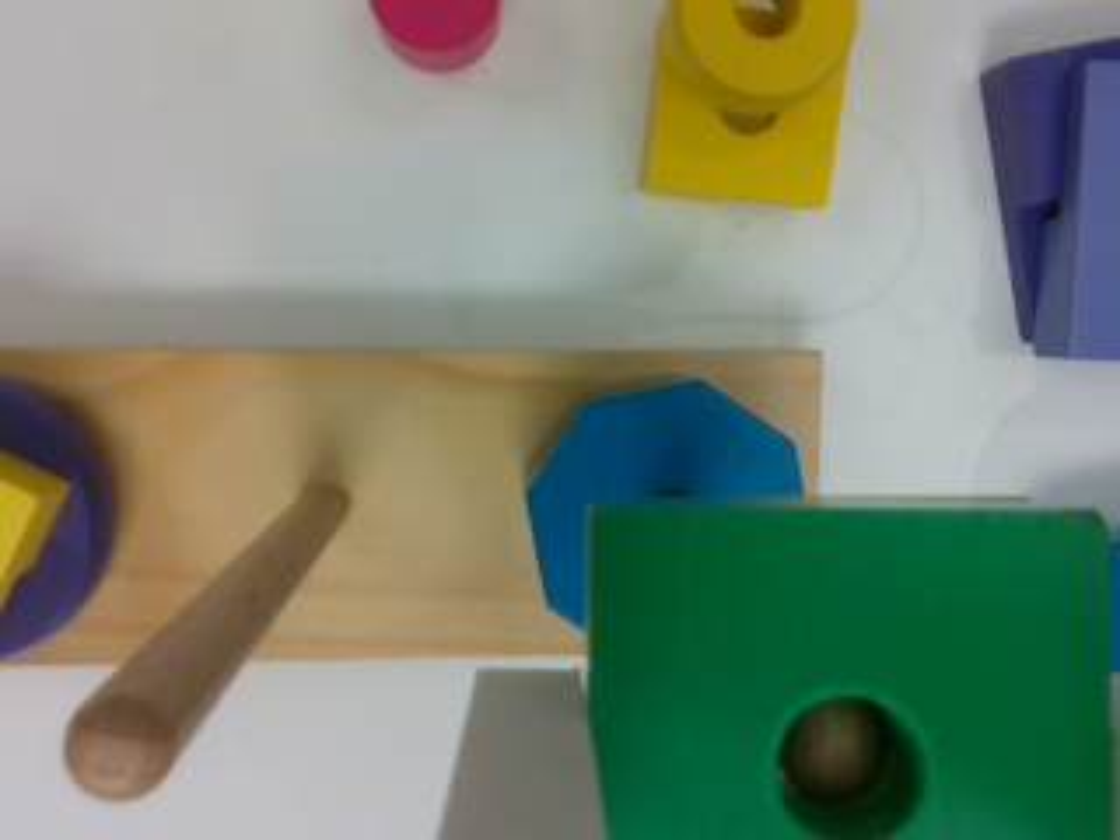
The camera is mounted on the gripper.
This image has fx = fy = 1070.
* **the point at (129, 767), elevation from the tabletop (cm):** 18.3
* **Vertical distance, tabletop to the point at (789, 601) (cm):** 20.6
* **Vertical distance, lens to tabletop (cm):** 31.4
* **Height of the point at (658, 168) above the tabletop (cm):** 1.8
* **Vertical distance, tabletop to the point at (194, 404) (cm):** 1.9
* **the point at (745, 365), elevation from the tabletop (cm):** 1.7
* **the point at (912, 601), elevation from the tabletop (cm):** 20.7
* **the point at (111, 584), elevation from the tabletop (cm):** 2.0
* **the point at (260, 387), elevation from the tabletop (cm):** 1.9
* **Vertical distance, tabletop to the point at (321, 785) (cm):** 0.0
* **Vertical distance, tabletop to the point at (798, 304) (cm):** 0.0
